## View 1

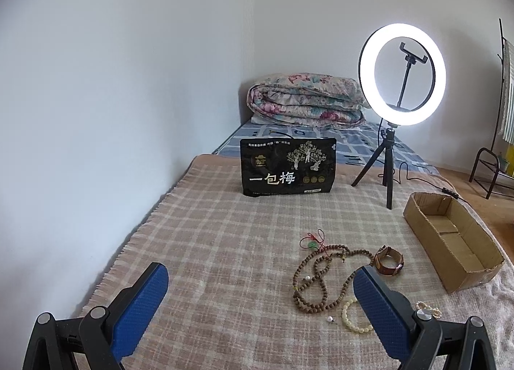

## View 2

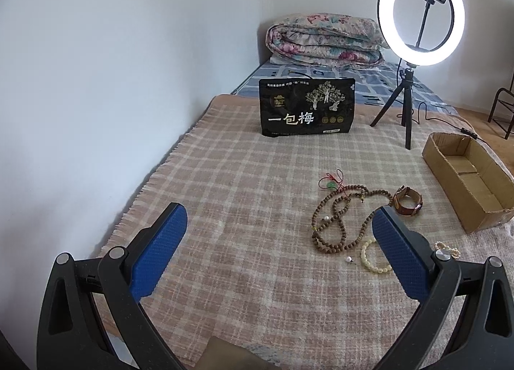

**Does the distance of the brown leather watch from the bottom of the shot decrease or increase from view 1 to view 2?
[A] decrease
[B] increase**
[B] increase

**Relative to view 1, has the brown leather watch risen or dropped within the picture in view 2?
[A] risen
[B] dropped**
[A] risen

